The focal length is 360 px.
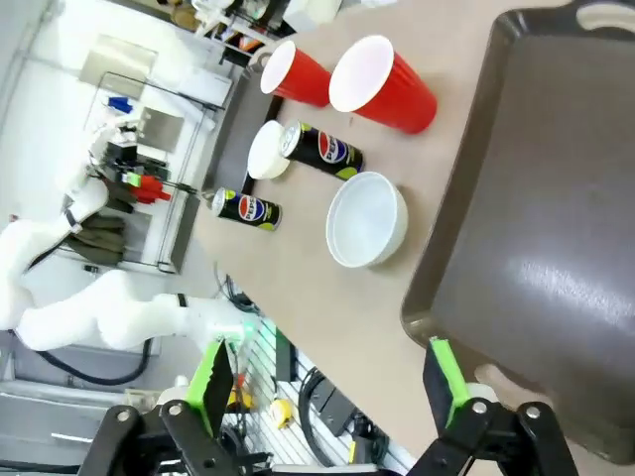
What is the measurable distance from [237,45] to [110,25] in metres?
1.43

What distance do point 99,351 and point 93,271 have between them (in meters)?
0.98

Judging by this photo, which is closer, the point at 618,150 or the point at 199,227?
the point at 618,150

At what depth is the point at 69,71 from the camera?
8.802 feet

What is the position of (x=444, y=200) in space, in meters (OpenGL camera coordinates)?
(0.127, 0.045, -0.343)

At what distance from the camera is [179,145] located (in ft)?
12.13

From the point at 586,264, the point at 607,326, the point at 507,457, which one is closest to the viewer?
the point at 507,457

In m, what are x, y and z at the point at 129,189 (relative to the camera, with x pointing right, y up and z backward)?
(-2.050, 0.605, -3.507)

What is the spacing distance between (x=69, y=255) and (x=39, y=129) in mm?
1383

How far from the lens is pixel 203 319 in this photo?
0.89 metres

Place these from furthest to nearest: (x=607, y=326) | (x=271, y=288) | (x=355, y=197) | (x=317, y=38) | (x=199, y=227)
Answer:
(x=199, y=227) → (x=317, y=38) → (x=271, y=288) → (x=355, y=197) → (x=607, y=326)

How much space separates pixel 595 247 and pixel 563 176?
2.85 inches

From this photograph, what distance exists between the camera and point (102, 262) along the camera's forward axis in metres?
3.40

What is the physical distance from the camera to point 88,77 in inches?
111.03

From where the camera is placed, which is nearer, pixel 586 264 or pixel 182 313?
pixel 586 264

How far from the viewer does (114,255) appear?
3479 mm

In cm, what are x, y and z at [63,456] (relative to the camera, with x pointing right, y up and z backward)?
(-233.7, -193.4, -226.6)

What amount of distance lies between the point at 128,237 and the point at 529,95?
4188 mm

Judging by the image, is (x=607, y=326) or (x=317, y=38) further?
(x=317, y=38)

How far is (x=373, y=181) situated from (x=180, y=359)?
3.66 metres

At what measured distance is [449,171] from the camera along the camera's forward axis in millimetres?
375

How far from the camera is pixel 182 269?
155.82 inches

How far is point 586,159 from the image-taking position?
0.25 meters
